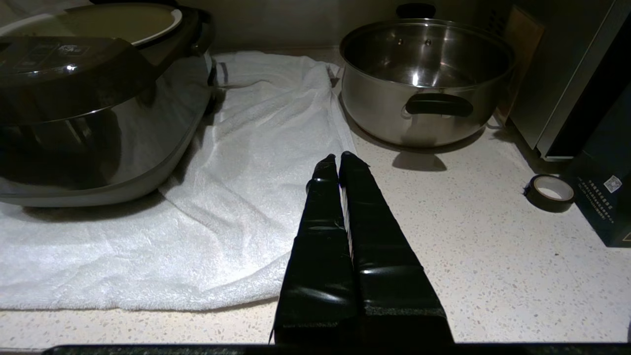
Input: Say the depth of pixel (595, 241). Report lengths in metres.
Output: 0.381 m
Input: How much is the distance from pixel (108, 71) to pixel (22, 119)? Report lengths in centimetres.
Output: 8.3 cm
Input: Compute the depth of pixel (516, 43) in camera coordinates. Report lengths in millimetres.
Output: 489 mm
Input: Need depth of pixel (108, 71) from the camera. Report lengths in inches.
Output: 11.6 in
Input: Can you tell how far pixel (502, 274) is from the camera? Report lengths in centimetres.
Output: 34.8 cm
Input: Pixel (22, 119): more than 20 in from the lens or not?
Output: nope
